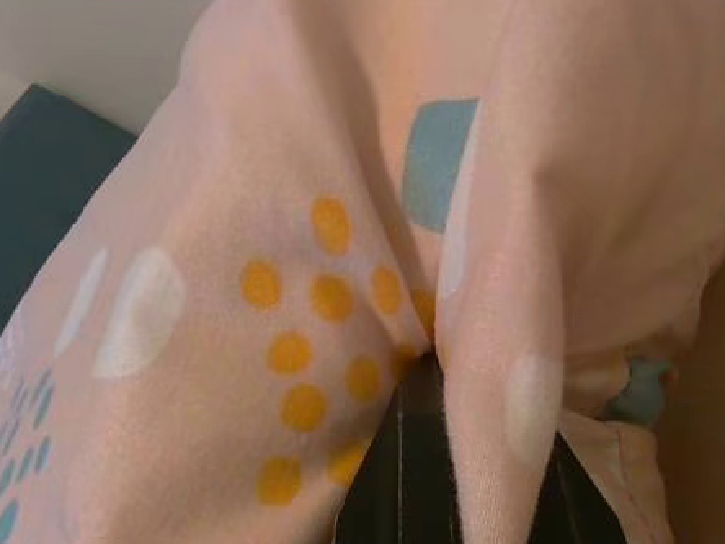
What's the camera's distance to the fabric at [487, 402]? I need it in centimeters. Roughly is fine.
7

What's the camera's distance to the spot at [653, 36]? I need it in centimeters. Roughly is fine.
9

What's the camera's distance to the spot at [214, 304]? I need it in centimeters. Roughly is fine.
9

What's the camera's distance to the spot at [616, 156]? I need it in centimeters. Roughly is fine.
9

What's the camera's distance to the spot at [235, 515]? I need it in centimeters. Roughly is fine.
8

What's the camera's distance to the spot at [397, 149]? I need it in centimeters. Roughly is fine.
11

